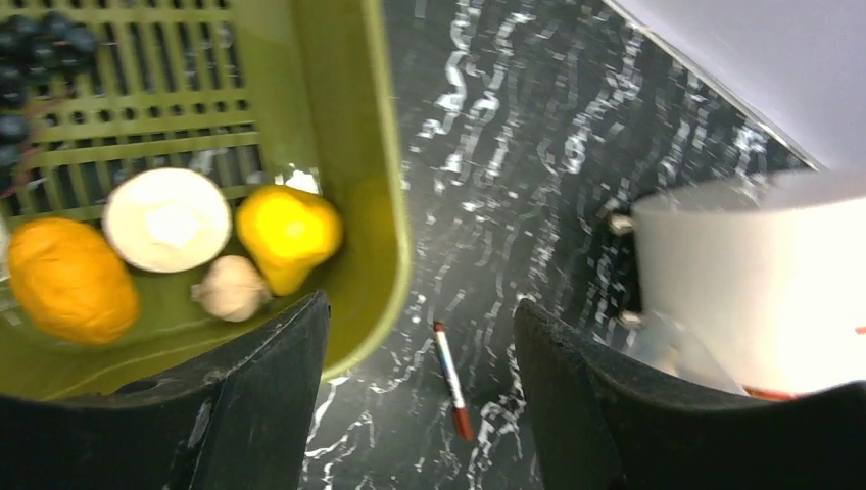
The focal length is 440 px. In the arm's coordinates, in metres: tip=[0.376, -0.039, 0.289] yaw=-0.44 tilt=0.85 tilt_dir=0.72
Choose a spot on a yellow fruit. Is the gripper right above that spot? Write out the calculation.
Yellow fruit: pixel (70, 281)
Where the gripper would land: (318, 248)
Offset right in the picture ≈ -0.150 m
Offset up in the picture ≈ -0.013 m
Picture right, in the arm's axes = (cos(yaw), sin(yaw)) = (cos(-0.44), sin(-0.44)) = (0.905, -0.426)
Picture up, in the arm's axes = (-sin(yaw), cos(yaw)) = (0.426, 0.905)
Move = offset right · picture right + offset up · picture up = -0.150 · (0.905, -0.426) + (-0.013) · (0.426, 0.905) = (-0.141, 0.052) m
Goal = tip + move = (0.376, -0.039) + (-0.141, 0.052) = (0.235, 0.013) m
Distance to move = √((-0.141)² + 0.052²) = 0.150 m
Lined up (within 0.02 m)? 0.150 ≥ 0.02, so no
